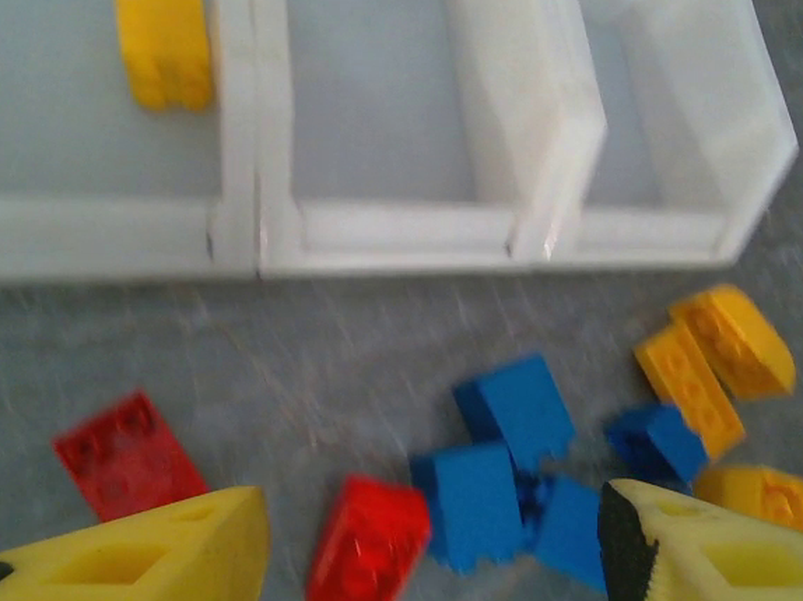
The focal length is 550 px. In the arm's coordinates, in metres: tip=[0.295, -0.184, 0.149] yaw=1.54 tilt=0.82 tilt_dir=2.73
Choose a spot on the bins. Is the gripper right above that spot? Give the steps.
Bins: at (403, 229)
Where the gripper would land: (302, 491)
Gap right in the picture ~ 0.027 m
Gap up in the picture ~ 0.098 m
Picture right, in the arm's axes = (cos(yaw), sin(yaw)) = (cos(1.54), sin(1.54)) = (0.031, 1.000)
Picture up, in the arm's axes = (-sin(yaw), cos(yaw)) = (-1.000, 0.031)
Move = gap right * picture right + gap up * picture up = 0.027 * (0.031, 1.000) + 0.098 * (-1.000, 0.031) = (-0.097, 0.030) m
Target = tip + move = (0.295, -0.184) + (-0.097, 0.030) = (0.198, -0.154) m
Length of the move = sqrt((-0.097)**2 + 0.030**2) = 0.102 m
Lined up (within 0.02 m)? 0.102 >= 0.02, so no
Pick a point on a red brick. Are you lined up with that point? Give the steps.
Red brick: at (367, 548)
Where the gripper would land: (302, 491)
Gap right in the picture ~ 0.021 m
Gap up in the picture ~ -0.020 m
Picture right, in the arm's axes = (cos(yaw), sin(yaw)) = (cos(1.54), sin(1.54)) = (0.031, 1.000)
Picture up, in the arm's axes = (-sin(yaw), cos(yaw)) = (-1.000, 0.031)
Move = gap right * picture right + gap up * picture up = 0.021 * (0.031, 1.000) + (-0.020) * (-1.000, 0.031) = (0.021, 0.020) m
Target = tip + move = (0.295, -0.184) + (0.021, 0.020) = (0.316, -0.164) m
Length of the move = sqrt(0.021**2 + 0.020**2) = 0.029 m
Lined up (within 0.02 m)? 0.029 >= 0.02, so no
